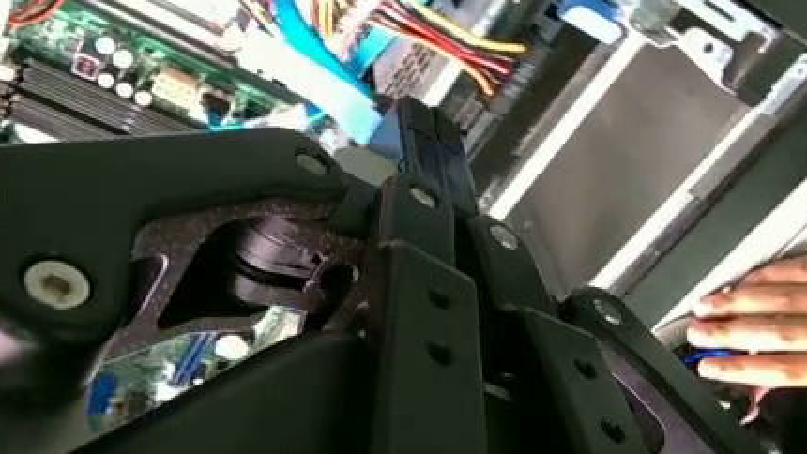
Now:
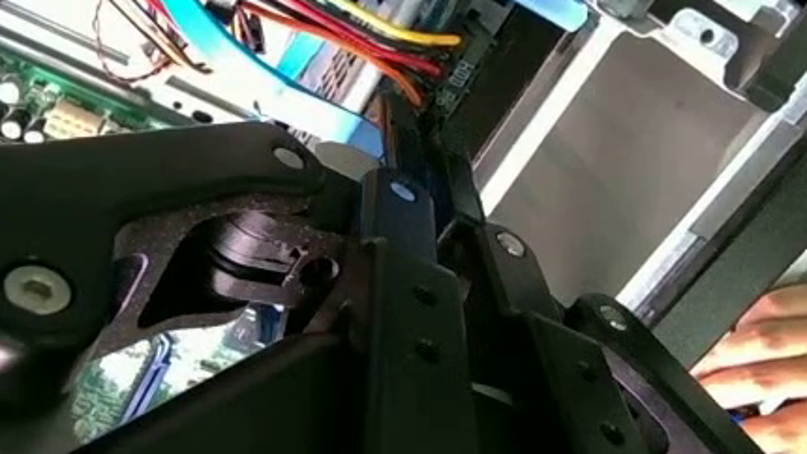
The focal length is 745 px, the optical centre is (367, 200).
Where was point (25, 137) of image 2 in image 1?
[136, 97]
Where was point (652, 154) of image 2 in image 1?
[664, 128]
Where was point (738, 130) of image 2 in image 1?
[729, 116]
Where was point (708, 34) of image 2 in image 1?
[709, 47]
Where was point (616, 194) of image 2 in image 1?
[633, 159]
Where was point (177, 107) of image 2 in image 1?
[260, 73]
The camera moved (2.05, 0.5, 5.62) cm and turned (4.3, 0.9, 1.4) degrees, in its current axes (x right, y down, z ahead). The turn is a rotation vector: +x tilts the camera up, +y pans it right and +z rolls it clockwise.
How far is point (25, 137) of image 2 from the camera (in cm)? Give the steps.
Same point in image 1: (136, 97)
Lens distortion: small
Without the rotation = (136, 97) rotated by (-4.3, -0.9, -1.4) degrees = (123, 159)
Shift in x = 123 - 25 = 98 px
Pixels from centre = 123 - 367 = -244 px
Depth = (focal length * move right - pixels from centre * move ahead) / shift = (745 * 2.05 - (-244) * 5.62) / 98 = (1527.25 - (-1371.28)) / 98 = 2898.53 / 98 = 29.6 cm
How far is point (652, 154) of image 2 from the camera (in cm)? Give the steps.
Same point in image 1: (664, 128)
Lens distortion: small
Without the rotation = (664, 128) rotated by (-4.3, -0.9, -1.4) degrees = (648, 177)
Shift in y = 177 - 154 = 23 px
Pixels from centre = 177 - 200 = -23 px
Depth = (focal length * move down - pixels from centre * move ahead) / shift = (745 * 0.5 - (-23) * 5.62) / 23 = (372.5 - (-129.26)) / 23 = 501.76 / 23 = 21.8 cm
